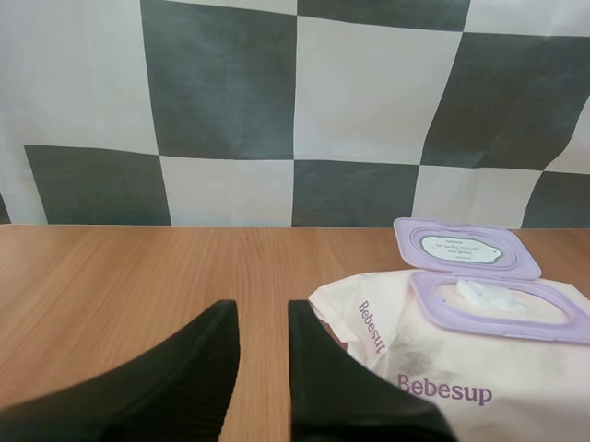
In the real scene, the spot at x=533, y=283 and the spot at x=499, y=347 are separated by 84mm, point to point.
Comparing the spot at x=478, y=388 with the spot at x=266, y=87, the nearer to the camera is the spot at x=478, y=388.
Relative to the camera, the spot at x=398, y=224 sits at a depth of 312mm.
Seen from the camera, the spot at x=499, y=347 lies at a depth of 196mm.
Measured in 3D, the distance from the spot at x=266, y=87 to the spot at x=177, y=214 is 189mm.
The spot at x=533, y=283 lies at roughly 253mm from the camera.
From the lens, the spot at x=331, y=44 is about 348mm away.
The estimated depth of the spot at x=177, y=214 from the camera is 443mm.
